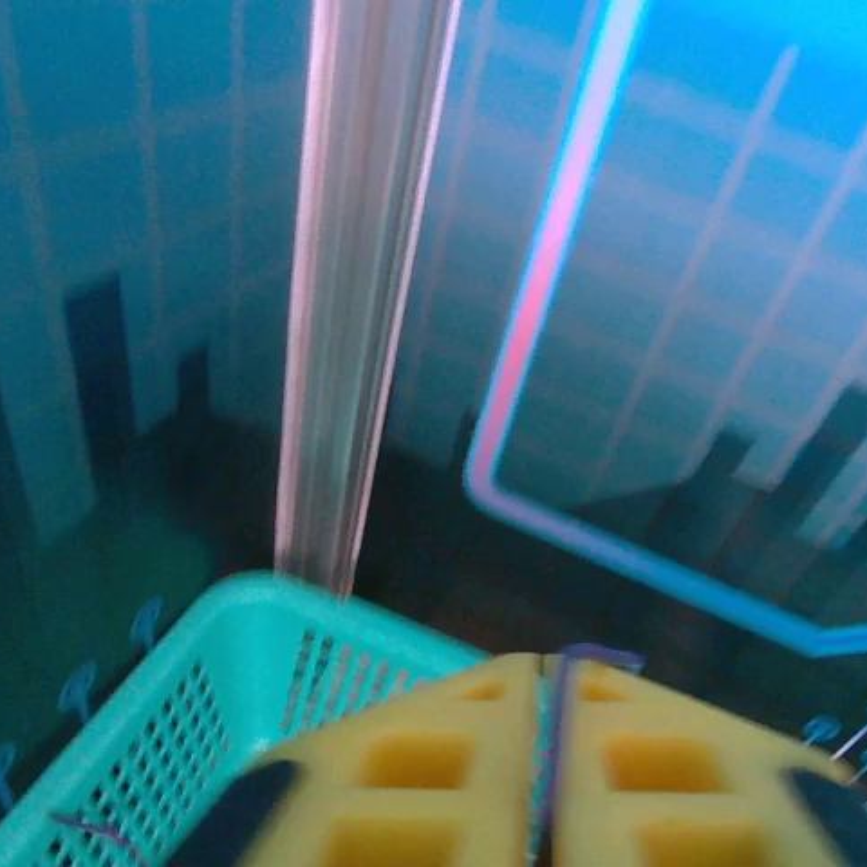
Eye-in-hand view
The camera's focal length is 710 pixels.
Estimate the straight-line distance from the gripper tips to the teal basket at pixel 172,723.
31.3 centimeters

